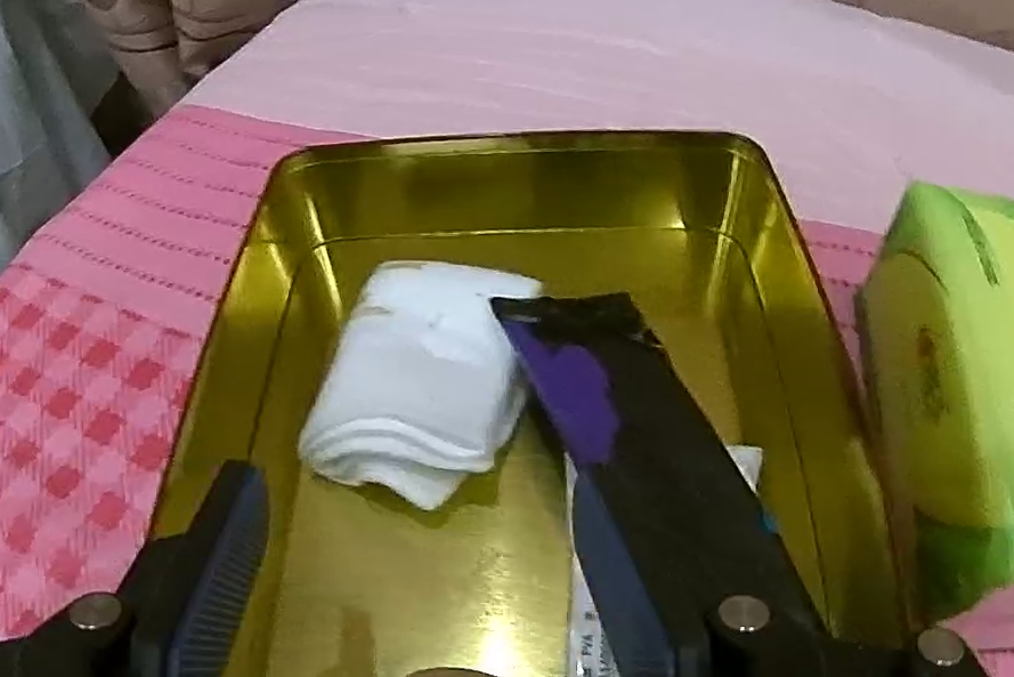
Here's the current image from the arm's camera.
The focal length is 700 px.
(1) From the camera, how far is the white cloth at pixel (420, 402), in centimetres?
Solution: Roughly 19.4 cm.
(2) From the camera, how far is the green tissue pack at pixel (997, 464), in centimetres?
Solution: Roughly 11.5 cm.
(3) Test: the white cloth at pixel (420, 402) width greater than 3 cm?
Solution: Yes.
